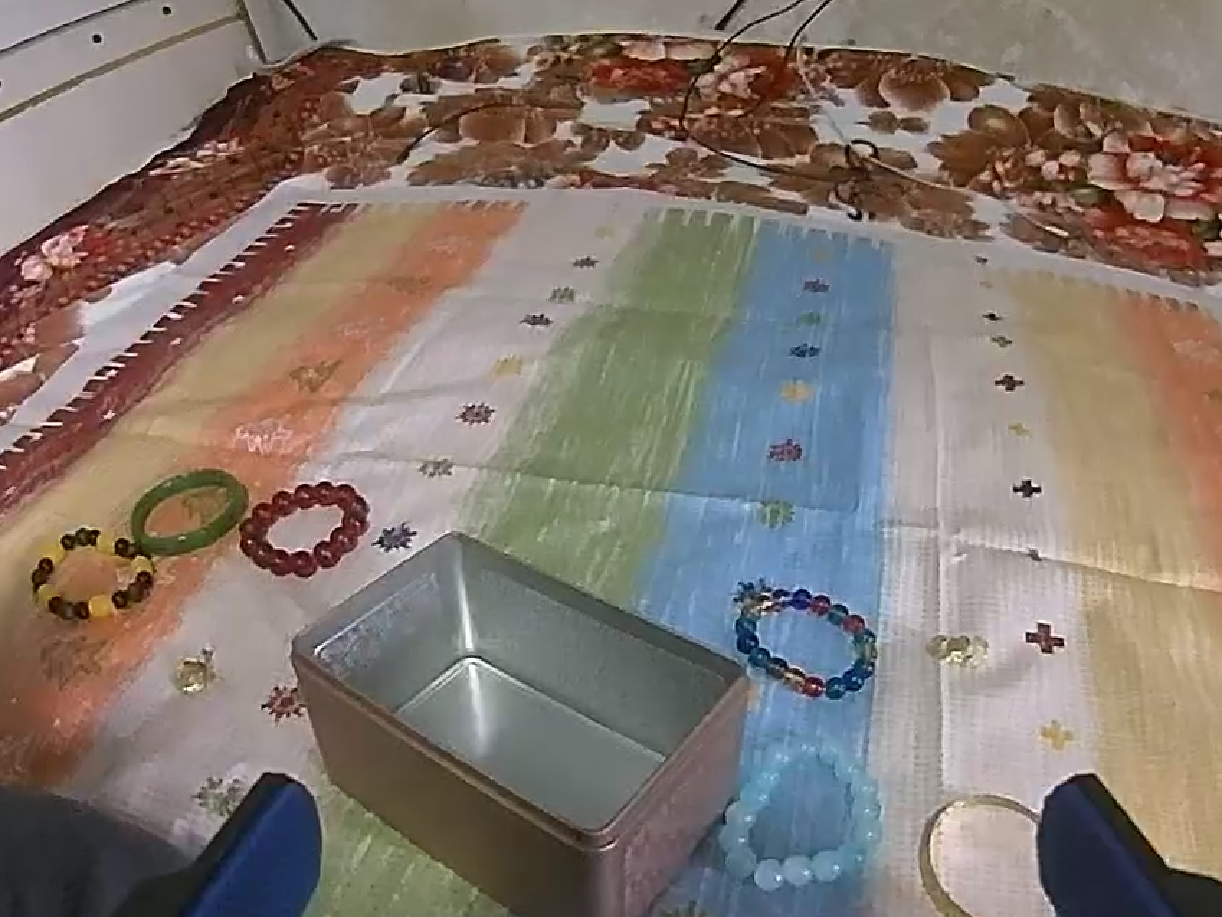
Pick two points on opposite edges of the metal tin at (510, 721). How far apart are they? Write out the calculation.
Actual span ~ 11.4 cm
Opposite edges: (423, 850), (595, 598)
Span in pixels = sqrt((595 - 423)**2 + (850 - 598)**2) = 305 px
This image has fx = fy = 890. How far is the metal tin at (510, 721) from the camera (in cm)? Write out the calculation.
Depth = focal length * actual span / span in pixels = 890 * 11.4 / 305 = 33.3 cm
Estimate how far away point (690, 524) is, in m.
0.46
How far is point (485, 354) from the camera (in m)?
0.59
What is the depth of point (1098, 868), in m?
0.09
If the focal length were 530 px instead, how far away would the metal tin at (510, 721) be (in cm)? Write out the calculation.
Depth = focal length * actual span / span in pixels = 530 * 11.4 / 305 = 19.8 cm
